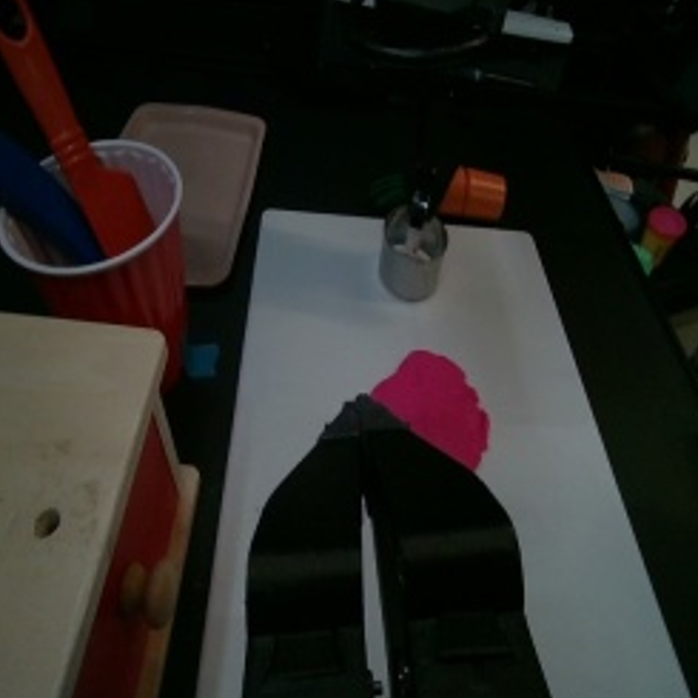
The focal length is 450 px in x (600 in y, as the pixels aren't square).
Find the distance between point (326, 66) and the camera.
roughly 50.9 centimetres
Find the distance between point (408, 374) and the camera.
roughly 33.1 centimetres
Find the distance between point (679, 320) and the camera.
roughly 62.1 centimetres
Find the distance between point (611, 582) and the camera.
roughly 27.0 centimetres
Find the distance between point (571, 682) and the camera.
roughly 24.1 centimetres
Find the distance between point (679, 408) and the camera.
roughly 34.2 centimetres
